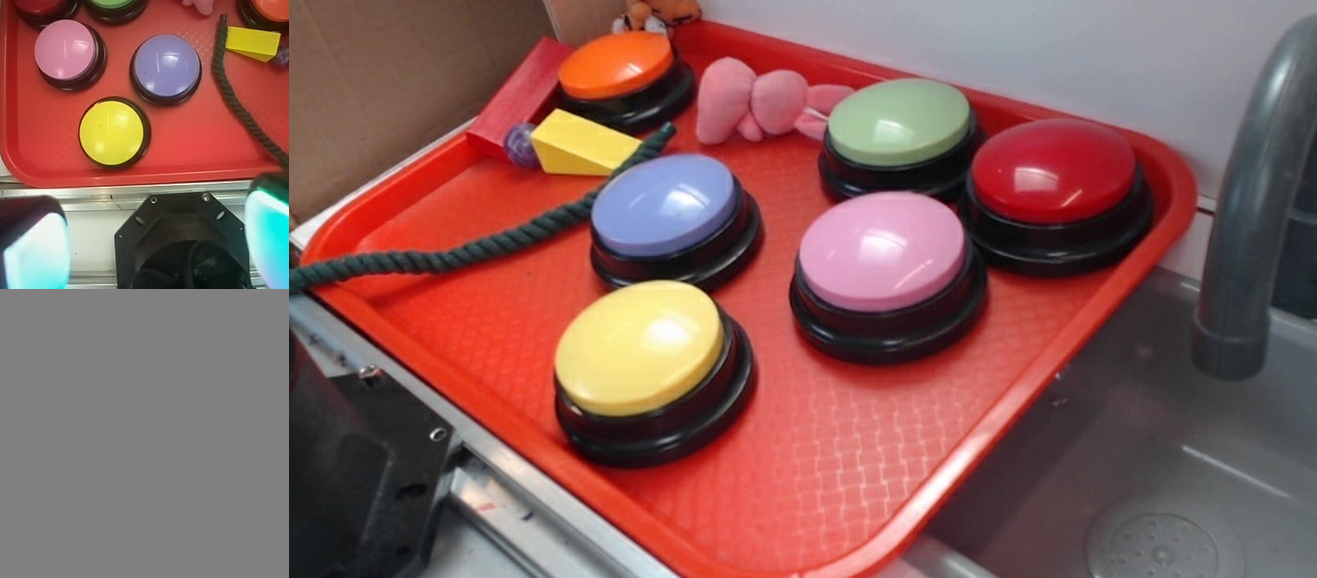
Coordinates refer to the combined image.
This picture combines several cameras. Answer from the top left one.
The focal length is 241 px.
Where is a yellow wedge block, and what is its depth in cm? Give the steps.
Position in the image: (253, 43)
Endpoints: (226, 41), (278, 48)
Apparent size = sqrt((278 - 226)^2 + (48 - 41)^2) = 52 px
Actual size ≈ 6.3 cm
Depth = focal length * actual size / apparent size = 241 * 6.3 / 52 = 29.2 cm
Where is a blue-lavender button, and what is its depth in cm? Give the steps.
Position in the image: (166, 67)
Endpoints: (165, 34), (165, 105)
Apparent size = 105 - 34 = 71 px
Actual size ≈ 8.1 cm
Depth = focal length * actual size / apparent size = 241 * 8.1 / 71 = 27.5 cm
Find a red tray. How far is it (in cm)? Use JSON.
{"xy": [19, 158], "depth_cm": 29.9}
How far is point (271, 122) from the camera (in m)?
0.304
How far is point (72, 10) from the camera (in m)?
0.298
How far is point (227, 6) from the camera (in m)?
0.310
